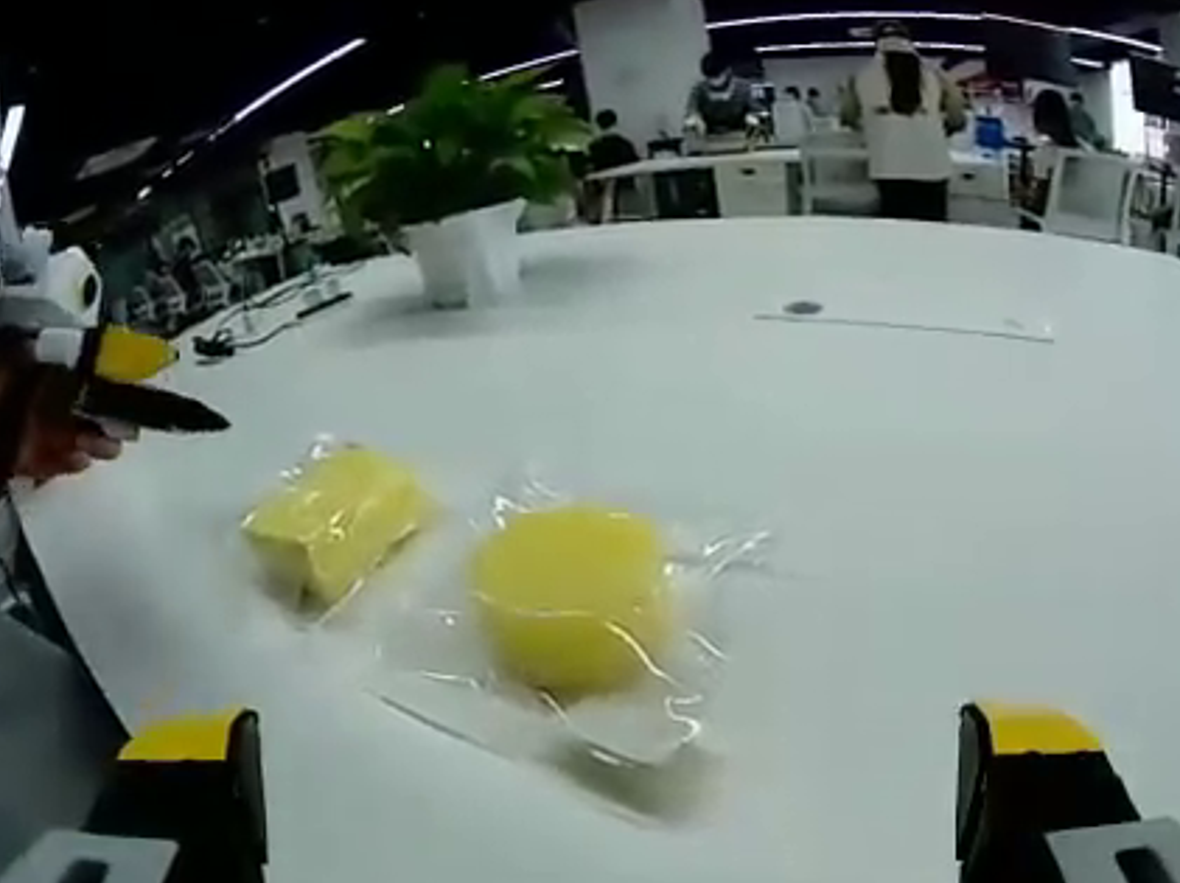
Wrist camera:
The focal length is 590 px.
<question>Between the potted plant and the yellow block seen at column 570, row 581, what's closest to the camera?</question>
<answer>The yellow block</answer>
<question>How wide do my fingers need to spread to hold the yellow block seen at column 570, row 581?</question>
<answer>~73 mm</answer>
